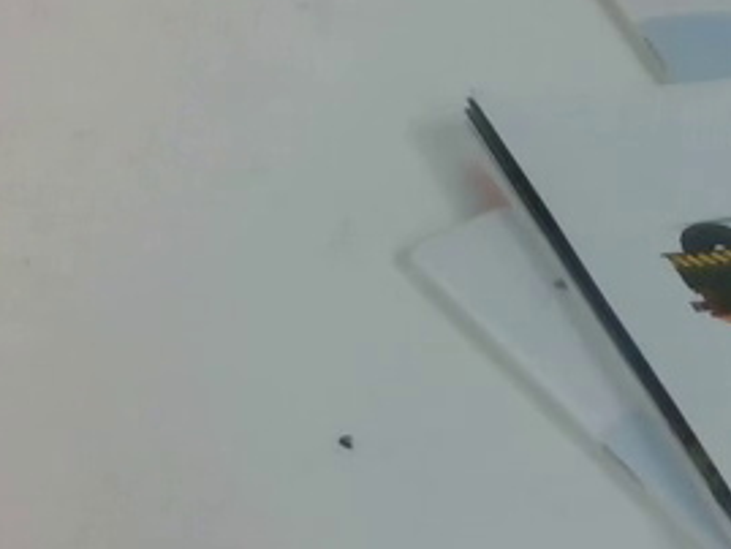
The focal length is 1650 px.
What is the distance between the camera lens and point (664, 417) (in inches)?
11.18

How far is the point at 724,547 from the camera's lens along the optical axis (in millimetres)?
266

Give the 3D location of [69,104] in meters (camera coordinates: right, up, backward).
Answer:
(-0.057, 0.033, -0.334)

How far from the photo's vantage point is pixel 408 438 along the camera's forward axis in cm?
27.9

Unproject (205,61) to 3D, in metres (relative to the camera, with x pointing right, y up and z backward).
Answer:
(-0.032, 0.043, -0.348)

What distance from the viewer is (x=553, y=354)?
294 mm

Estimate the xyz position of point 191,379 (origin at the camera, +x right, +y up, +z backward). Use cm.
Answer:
(-2.9, -1.8, -28.7)

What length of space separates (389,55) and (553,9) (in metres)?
0.043

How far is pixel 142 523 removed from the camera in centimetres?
26.6

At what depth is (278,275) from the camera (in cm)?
30.5

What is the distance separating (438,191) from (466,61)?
0.043m

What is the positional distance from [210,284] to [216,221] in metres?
0.016

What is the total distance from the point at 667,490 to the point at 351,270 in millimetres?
73

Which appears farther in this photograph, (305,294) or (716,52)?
(716,52)

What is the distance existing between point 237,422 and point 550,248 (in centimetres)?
7.1

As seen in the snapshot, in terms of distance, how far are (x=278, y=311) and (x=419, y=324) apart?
2.5 centimetres

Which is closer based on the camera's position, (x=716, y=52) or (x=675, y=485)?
(x=675, y=485)

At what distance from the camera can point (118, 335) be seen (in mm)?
293

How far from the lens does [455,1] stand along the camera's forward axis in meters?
0.371

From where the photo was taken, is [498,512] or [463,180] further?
[463,180]

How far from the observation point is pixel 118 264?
1.000 ft
